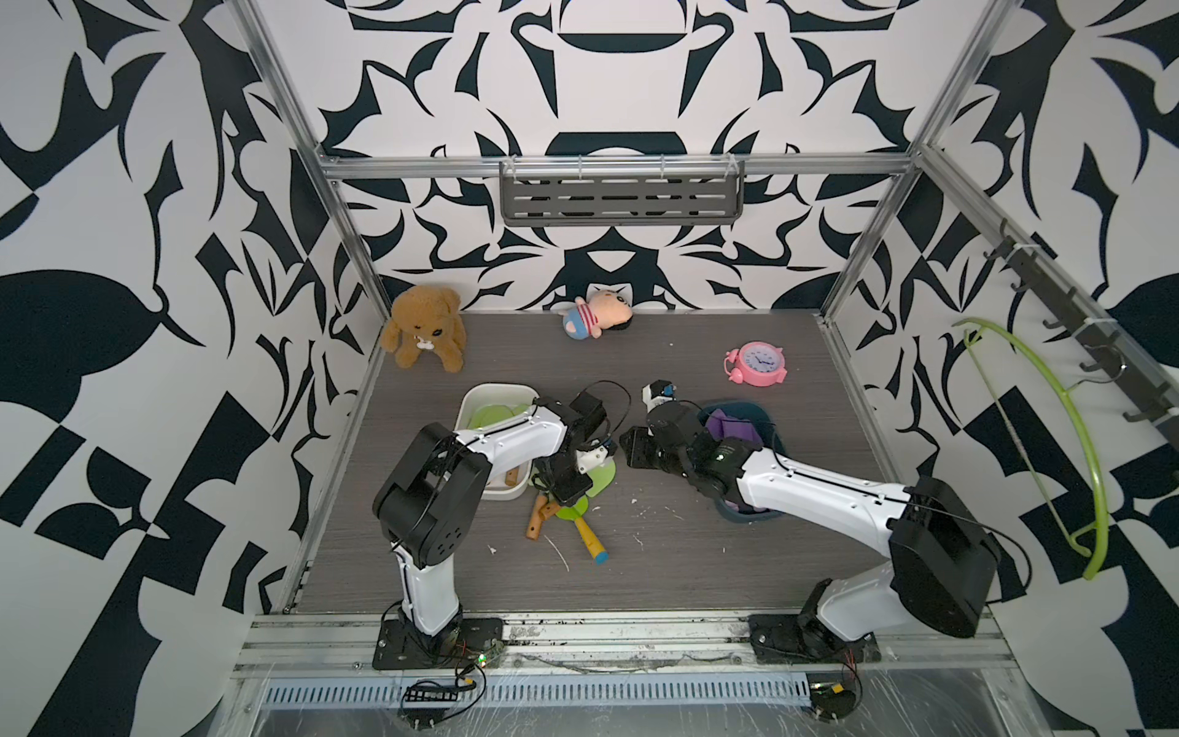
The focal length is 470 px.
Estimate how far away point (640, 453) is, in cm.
75.4
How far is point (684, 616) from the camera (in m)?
0.790
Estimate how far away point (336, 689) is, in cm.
71.9
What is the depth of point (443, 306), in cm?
100.6
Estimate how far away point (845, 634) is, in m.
0.624
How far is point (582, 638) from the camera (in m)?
0.771
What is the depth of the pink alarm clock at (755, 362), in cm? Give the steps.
Edges: (755, 339), (755, 386)
Physical size ≈ 11.1 cm
Apparent size = 386 - 339 = 47 px
Depth = focal length × physical size / apparent size = 470 × 11.1 / 47 = 111.0 cm
